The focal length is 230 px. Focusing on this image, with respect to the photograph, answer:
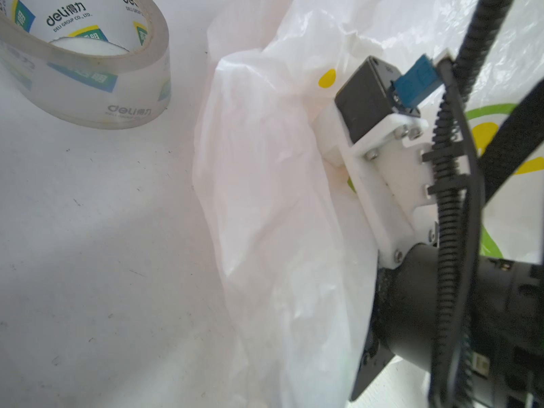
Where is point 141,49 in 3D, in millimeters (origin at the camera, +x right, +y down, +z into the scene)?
(-87, -98, 171)

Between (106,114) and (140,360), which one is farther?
(106,114)

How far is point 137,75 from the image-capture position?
6.58 inches

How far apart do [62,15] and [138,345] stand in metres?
0.233

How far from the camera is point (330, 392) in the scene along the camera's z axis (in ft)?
0.263

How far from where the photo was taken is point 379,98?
0.109 metres

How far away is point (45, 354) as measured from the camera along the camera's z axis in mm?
132

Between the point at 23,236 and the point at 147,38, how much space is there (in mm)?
144

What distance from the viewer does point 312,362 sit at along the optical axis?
0.083 metres

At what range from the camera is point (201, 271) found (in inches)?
6.95

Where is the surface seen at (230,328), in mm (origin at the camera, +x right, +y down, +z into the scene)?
(-30, 88, 168)

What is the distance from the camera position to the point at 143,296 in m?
0.158

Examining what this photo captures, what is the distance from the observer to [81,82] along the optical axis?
6.28 inches

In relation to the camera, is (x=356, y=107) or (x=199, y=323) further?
(x=199, y=323)

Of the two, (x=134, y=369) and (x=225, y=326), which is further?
(x=225, y=326)

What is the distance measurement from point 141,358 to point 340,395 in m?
0.126

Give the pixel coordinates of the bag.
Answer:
(265, 156)

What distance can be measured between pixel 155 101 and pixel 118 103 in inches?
1.05
